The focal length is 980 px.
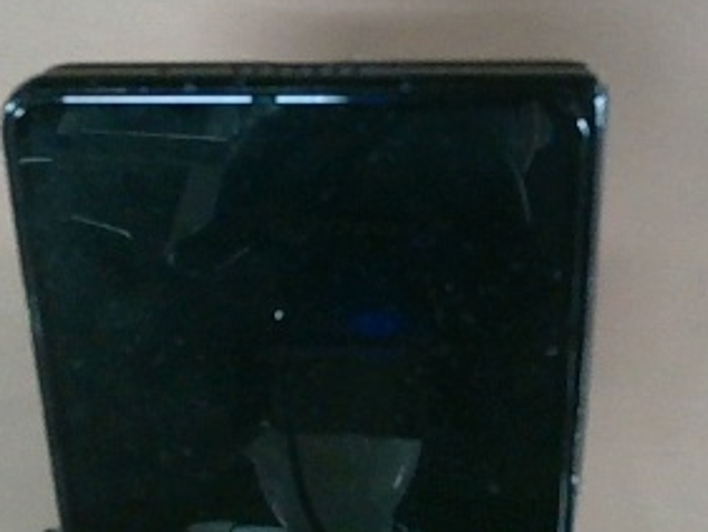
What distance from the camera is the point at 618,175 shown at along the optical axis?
8.42 inches

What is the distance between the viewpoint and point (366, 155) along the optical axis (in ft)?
0.384

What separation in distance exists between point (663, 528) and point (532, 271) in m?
0.163

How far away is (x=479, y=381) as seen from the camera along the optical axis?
127mm

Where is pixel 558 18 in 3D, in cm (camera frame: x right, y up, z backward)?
(4.3, 5.2, -19.9)

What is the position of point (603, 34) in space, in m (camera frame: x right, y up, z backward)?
(0.052, 0.049, -0.200)

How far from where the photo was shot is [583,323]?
12.4 cm

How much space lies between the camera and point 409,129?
11.5 cm

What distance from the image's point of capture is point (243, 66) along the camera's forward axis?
4.83 inches

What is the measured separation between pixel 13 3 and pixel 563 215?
14.4 centimetres

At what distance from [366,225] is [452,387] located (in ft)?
0.081

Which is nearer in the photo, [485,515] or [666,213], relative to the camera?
[485,515]

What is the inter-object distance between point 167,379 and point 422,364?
0.034m

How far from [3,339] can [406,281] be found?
159 millimetres

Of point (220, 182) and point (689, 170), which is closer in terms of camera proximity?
point (220, 182)

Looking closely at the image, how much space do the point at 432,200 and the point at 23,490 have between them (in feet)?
0.640

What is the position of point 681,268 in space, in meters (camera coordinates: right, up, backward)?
(0.076, -0.001, -0.222)

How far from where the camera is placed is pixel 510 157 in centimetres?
11.5

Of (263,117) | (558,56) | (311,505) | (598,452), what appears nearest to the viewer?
(263,117)

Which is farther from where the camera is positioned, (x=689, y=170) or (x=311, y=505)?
(x=689, y=170)

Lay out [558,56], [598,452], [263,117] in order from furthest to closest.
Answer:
[598,452] → [558,56] → [263,117]

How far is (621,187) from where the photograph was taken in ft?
0.706

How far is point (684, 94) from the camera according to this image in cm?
20.4
